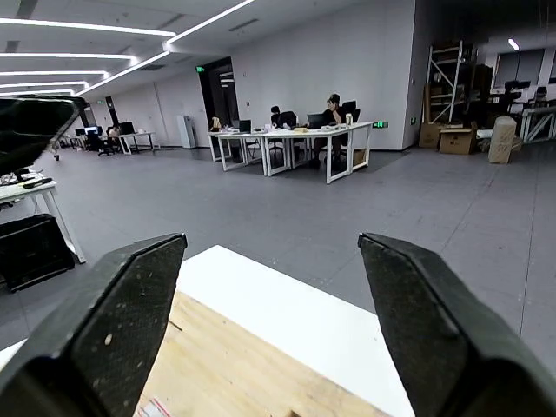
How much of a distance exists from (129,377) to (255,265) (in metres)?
0.531

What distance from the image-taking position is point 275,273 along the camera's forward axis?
0.557 m

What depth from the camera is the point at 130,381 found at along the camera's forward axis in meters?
0.070

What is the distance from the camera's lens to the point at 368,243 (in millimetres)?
99

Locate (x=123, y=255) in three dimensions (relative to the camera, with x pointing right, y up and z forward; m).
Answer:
(-0.040, -0.008, 0.070)

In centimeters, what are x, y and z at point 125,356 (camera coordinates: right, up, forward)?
(-3.9, -3.4, 7.0)

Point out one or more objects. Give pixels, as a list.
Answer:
- seat board (225, 374)

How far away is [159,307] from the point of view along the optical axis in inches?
3.10

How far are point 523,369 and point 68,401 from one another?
93 millimetres

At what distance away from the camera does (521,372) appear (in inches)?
1.82

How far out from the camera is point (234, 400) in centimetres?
28.3

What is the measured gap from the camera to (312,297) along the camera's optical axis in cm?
47.1

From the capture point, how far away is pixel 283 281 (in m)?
0.528
